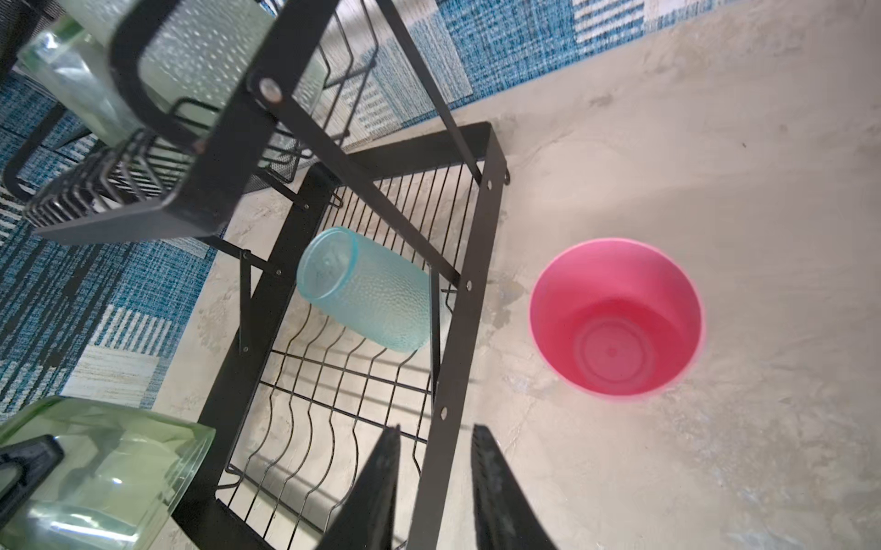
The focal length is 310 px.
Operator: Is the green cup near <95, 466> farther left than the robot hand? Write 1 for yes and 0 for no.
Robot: 1
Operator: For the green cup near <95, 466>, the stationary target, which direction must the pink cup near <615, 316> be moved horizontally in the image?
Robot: left
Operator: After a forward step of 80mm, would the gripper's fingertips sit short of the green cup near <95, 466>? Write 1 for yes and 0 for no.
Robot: 0
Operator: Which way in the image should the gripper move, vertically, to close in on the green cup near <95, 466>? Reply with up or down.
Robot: down
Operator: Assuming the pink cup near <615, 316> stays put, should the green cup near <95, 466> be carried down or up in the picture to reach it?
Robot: up
